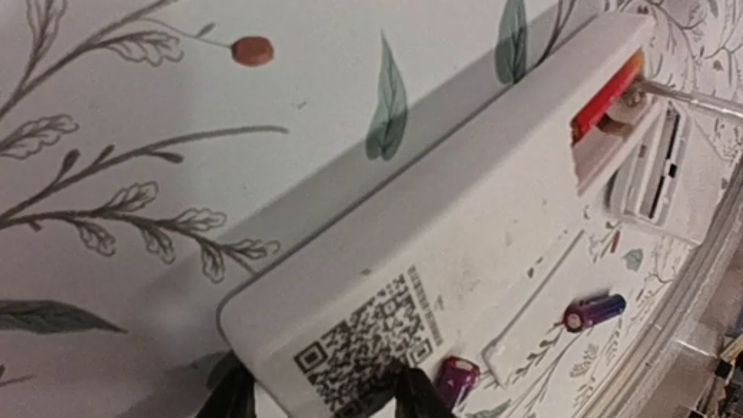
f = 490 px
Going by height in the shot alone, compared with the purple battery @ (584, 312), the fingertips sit lower.
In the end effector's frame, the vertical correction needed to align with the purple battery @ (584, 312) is 4.6cm down.
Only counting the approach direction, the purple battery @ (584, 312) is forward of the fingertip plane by 5.9cm.
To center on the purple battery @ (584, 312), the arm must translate right.
